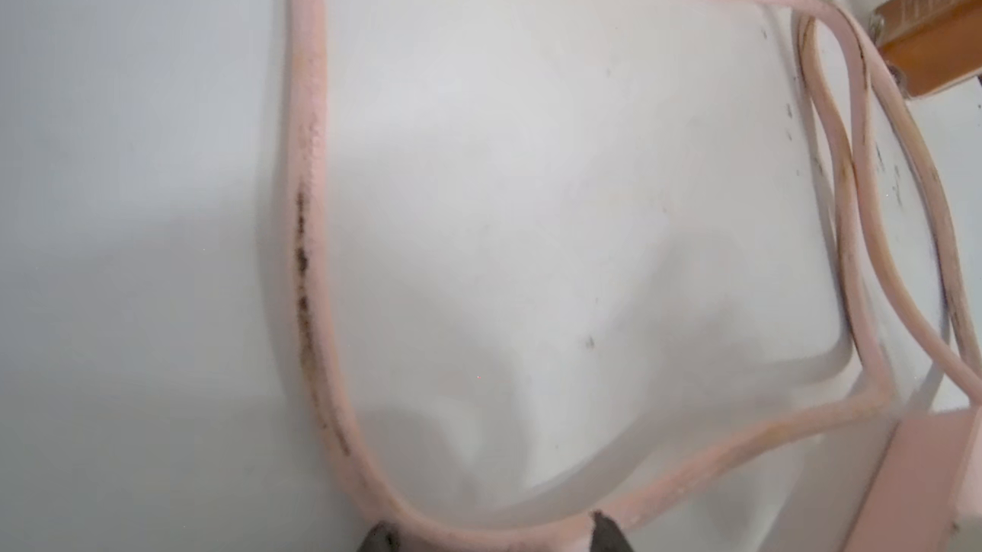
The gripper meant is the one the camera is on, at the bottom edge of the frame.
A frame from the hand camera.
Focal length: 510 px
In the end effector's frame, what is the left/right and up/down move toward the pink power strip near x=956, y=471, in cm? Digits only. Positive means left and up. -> (-14.6, -3.9)
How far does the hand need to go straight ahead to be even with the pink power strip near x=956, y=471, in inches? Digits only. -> 2.0
